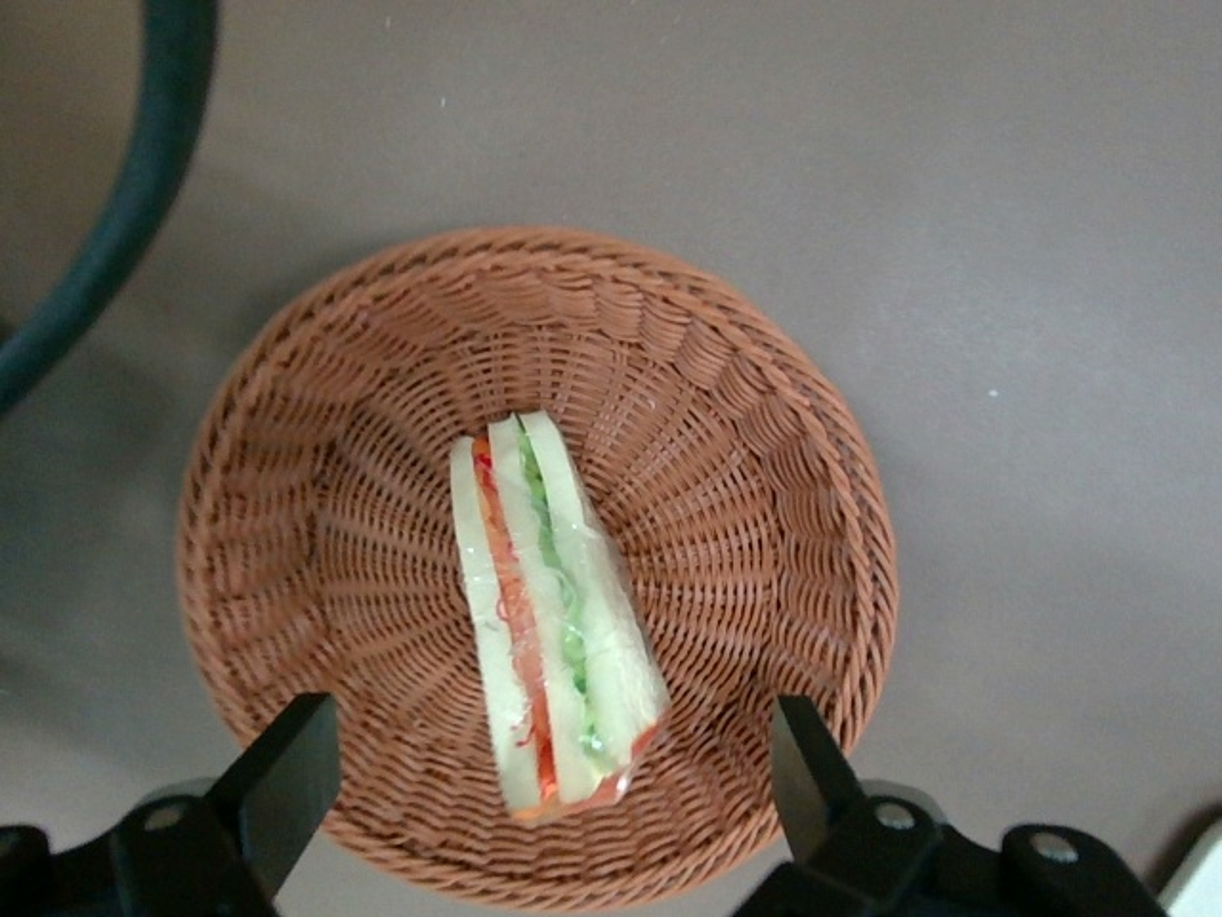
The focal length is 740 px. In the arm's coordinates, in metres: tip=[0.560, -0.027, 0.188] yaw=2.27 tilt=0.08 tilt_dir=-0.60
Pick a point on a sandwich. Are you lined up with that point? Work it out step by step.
Sandwich: at (545, 600)
Where the gripper would land: (609, 540)
Error right in the picture ~ -0.022 m
Error up in the picture ~ -0.015 m
Picture right, in the arm's axes = (cos(yaw), sin(yaw)) = (cos(2.27), sin(2.27)) = (-0.644, 0.765)
Picture up, in the arm's axes = (-sin(yaw), cos(yaw)) = (-0.765, -0.644)
Move = error right * picture right + error up * picture up = -0.022 * (-0.644, 0.765) + (-0.015) * (-0.765, -0.644) = (0.026, -0.007) m
Target = tip + move = (0.560, -0.027) + (0.026, -0.007) = (0.586, -0.034) m
Distance to move = sqrt(0.026**2 + (-0.007)**2) = 0.027 m
Lined up (within 0.02 m)? 0.027 >= 0.02, so no
